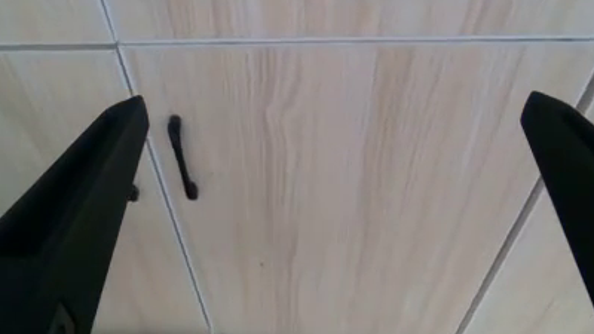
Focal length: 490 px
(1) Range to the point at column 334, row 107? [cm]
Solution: 46.3 cm
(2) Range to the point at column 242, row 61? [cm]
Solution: 41.0 cm
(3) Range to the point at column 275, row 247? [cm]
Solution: 68.0 cm
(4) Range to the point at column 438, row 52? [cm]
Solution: 41.4 cm
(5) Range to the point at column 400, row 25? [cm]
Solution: 38.8 cm
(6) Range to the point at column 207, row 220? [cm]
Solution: 61.6 cm
